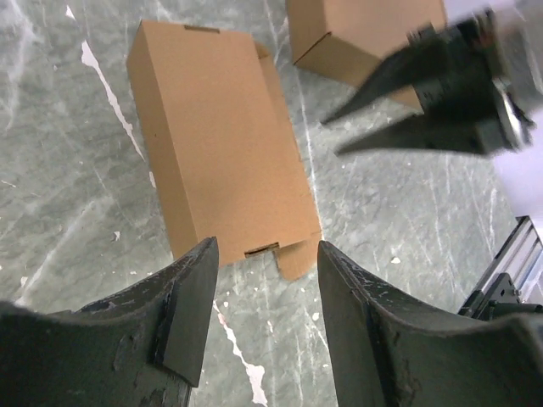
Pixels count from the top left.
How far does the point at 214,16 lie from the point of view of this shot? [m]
0.332 meters.

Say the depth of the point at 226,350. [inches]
10.5 inches.

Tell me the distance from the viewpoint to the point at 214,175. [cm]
23.4 centimeters.

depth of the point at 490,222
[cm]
56.4 centimeters.

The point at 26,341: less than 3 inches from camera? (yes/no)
Yes.

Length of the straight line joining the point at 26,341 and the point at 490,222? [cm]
66.4 centimeters.

